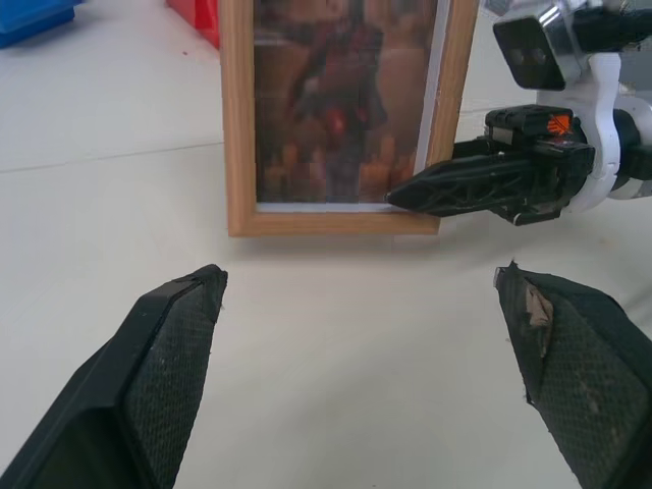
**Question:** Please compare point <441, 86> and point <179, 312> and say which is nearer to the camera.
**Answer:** point <179, 312>

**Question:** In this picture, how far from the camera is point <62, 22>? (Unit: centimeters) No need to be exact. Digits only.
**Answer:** 40

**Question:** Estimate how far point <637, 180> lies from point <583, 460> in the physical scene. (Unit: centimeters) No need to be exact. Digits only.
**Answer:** 21

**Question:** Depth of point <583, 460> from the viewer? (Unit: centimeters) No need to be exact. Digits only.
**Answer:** 7

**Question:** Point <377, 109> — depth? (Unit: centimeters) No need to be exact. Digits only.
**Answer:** 21

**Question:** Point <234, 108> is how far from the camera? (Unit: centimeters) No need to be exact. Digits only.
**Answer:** 20

